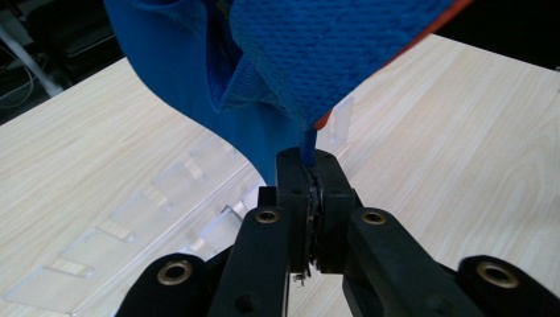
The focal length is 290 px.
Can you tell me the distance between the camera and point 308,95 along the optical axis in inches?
3.07

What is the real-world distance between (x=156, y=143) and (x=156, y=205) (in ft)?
0.406

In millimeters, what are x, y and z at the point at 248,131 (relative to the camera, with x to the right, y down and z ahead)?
(-20, -17, 182)

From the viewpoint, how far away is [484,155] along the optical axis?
29.3cm

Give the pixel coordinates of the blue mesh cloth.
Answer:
(330,53)

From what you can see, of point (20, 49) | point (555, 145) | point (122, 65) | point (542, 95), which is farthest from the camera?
point (20, 49)

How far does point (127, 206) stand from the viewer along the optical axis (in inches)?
8.72

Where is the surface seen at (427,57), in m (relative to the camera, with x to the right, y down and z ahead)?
(0.203, -0.140, 0.394)

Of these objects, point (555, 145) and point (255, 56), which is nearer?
point (255, 56)

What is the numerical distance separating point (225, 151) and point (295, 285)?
13.7 centimetres

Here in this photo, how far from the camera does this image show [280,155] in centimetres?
11.4

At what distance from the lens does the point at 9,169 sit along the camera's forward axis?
34.0 cm

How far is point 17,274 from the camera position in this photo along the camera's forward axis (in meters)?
0.262

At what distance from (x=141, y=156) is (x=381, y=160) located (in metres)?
0.269

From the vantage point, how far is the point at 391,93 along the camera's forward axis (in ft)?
1.175

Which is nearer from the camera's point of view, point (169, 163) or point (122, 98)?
point (169, 163)

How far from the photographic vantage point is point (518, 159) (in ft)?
0.940

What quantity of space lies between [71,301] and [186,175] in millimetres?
136

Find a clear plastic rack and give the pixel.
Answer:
(164, 184)
